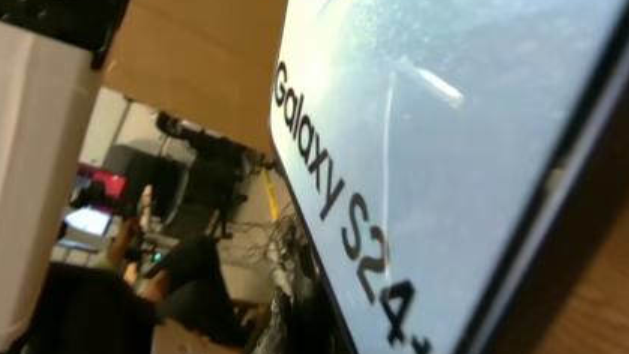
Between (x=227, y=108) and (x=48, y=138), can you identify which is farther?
(x=227, y=108)

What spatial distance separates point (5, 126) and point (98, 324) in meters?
0.16

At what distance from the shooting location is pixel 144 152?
3912mm

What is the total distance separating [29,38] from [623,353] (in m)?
0.47

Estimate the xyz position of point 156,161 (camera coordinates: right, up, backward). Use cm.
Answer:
(-124.0, 12.8, -386.8)

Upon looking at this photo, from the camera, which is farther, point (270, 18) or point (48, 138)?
point (270, 18)

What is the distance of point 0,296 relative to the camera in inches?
10.37

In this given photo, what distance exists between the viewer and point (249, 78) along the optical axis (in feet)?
2.78

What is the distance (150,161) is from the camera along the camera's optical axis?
12.594 feet

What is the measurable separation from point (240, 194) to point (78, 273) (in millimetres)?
3642

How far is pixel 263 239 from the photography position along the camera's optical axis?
3.36 metres

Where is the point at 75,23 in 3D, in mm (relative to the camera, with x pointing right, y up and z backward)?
(-102, 66, -206)

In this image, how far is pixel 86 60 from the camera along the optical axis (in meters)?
0.22

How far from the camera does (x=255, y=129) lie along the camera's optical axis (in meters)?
0.89

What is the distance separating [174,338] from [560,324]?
1.137ft

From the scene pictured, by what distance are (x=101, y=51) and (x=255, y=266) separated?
3140mm

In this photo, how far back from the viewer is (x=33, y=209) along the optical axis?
249mm

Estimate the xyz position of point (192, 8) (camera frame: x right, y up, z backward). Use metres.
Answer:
(-0.196, 0.273, -0.777)

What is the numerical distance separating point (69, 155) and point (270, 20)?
0.62m

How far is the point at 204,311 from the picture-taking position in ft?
6.42
